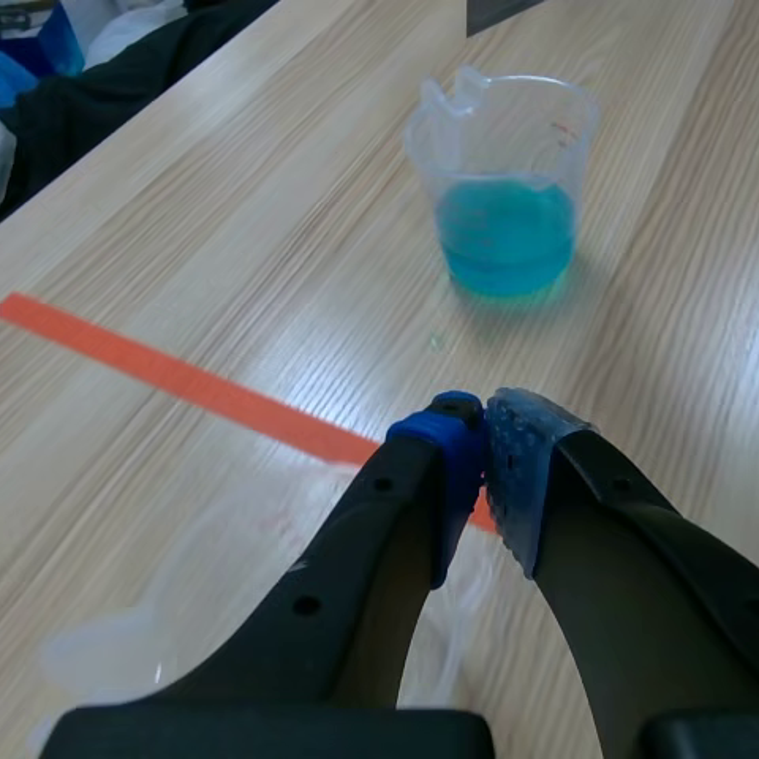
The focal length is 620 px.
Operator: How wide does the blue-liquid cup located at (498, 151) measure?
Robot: About 82 mm, judging by the image.
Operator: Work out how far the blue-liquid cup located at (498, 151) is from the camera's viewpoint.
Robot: Depth: 354 mm.
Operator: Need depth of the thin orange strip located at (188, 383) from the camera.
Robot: It's roughly 331 mm from the lens.
